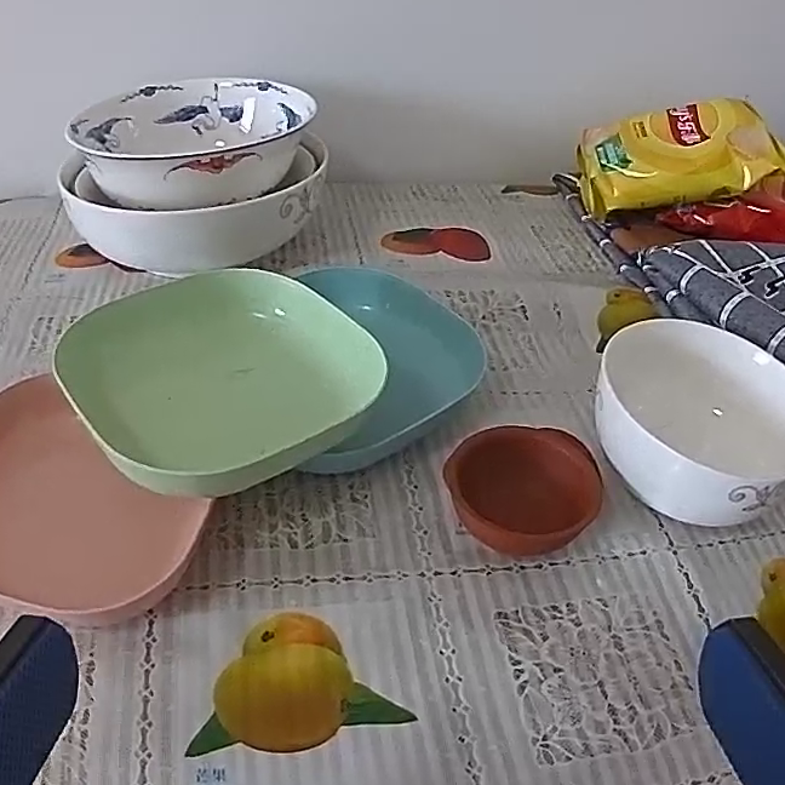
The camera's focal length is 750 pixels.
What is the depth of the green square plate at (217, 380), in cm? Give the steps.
Real span ≈ 13.9 cm
Opposite edges: (92, 433), (350, 318)
Span in the image = √((350 − 92)² + (433 − 318)²) = 282 px
Depth = focal length × real span ÷ span in the image = 750 × 13.9 ÷ 282 = 37.0 cm
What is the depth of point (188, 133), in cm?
55.8
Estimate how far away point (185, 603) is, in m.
0.30
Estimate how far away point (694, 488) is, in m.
0.31
